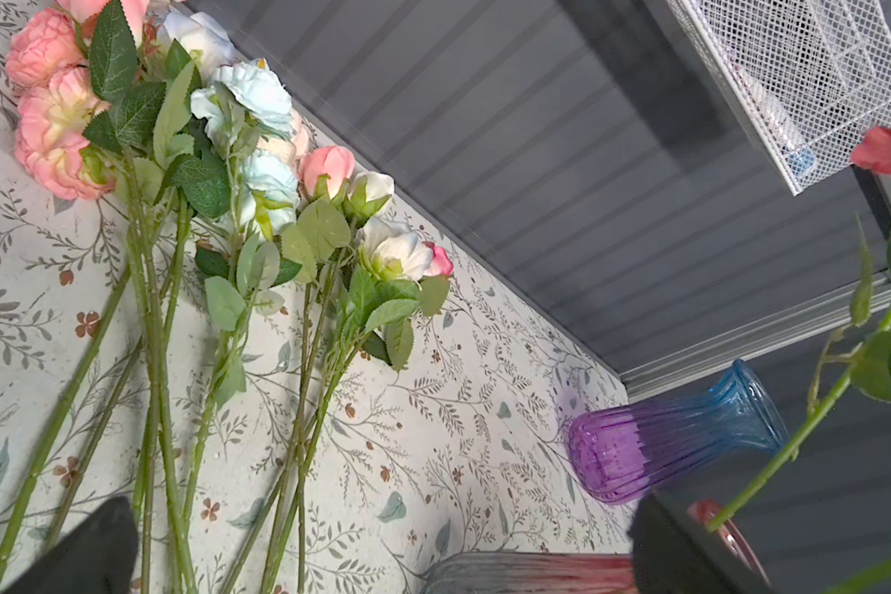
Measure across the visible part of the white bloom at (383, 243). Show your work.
Actual size ≈ 7.4 cm
Edges: (363, 226), (420, 277)
Size in pixels = √((420 - 363)² + (277 - 226)²) = 76 px
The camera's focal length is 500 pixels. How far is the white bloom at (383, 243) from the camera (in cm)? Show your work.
Depth = focal length · actual size / size in pixels = 500 · 7.4 / 76 = 48.7 cm
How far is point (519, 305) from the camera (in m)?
0.756
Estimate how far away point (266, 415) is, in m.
0.367
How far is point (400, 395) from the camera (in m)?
0.480
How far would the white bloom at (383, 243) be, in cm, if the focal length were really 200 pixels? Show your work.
Depth = focal length · actual size / size in pixels = 200 · 7.4 / 76 = 19.5 cm
